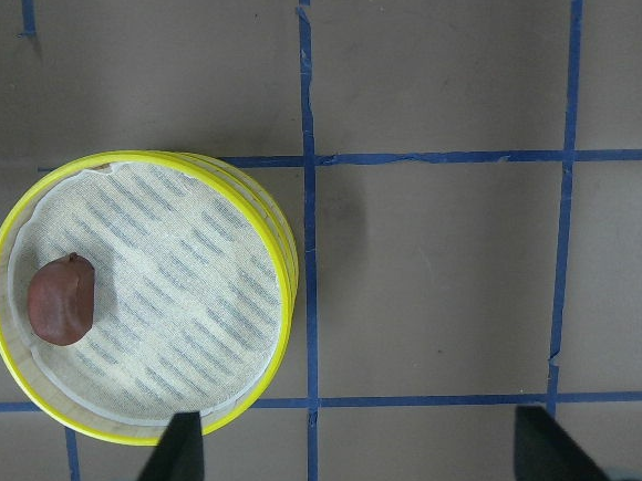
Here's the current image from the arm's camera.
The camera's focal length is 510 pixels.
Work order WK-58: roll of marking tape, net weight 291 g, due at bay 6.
What is the depth value of the point at pixel column 60, row 299?
About 37.1 cm.
The point at column 61, row 69 and the point at pixel column 60, row 299: distance?
It comes to 21.4 cm.
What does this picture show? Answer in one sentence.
A round, yellow-rimmed container lined with pale striped fabric holds a reddish-brown object on a grey surface marked with a grid of blue tape, with dark gripper fingers at the bottom edge.
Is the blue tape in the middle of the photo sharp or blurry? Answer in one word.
Sharp
How far is it from the point at column 92, row 37 over to the point at column 4, row 352?
Straight line: 27.1 cm.
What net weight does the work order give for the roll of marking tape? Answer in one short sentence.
The net weight given is 291 g.
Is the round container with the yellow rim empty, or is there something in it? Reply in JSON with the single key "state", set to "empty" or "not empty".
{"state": "not empty"}
